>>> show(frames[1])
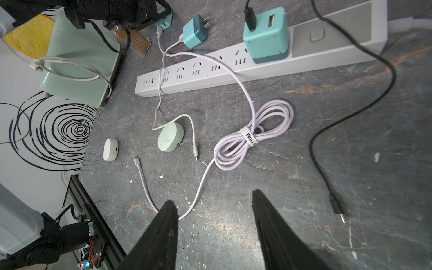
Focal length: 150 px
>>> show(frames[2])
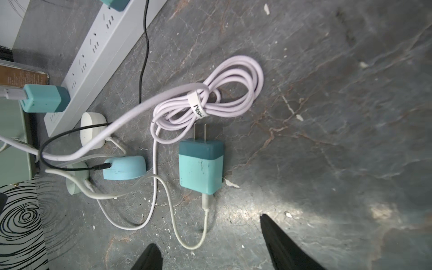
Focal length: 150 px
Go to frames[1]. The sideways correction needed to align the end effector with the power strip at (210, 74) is 6mm to the left.
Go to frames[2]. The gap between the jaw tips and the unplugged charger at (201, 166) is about 62mm.
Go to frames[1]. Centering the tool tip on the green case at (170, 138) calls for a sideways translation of 86mm to the left.
